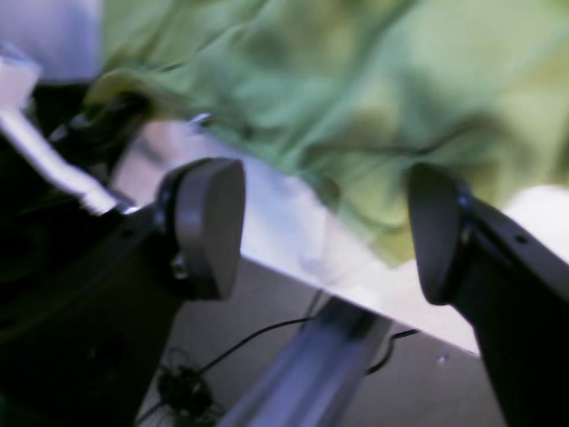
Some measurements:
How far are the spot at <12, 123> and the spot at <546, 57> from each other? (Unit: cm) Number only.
30.1
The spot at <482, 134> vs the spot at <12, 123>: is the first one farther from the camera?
nope
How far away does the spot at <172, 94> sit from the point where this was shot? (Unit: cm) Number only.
28.5
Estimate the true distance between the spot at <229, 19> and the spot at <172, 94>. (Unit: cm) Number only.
7.9
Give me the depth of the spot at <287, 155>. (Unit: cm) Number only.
24.4
